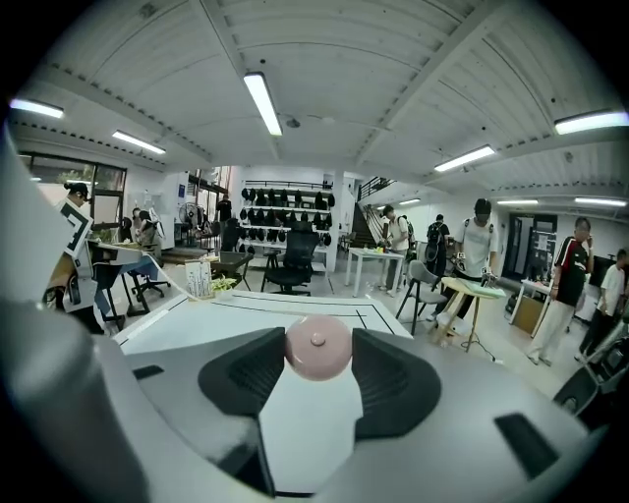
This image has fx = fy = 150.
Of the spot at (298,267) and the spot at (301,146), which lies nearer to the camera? the spot at (298,267)
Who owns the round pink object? I can't tell from the photo who owns it.
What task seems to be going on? Gripping a round pink object
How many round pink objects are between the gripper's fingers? One
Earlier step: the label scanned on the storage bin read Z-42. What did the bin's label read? The bin's label read Z-42.
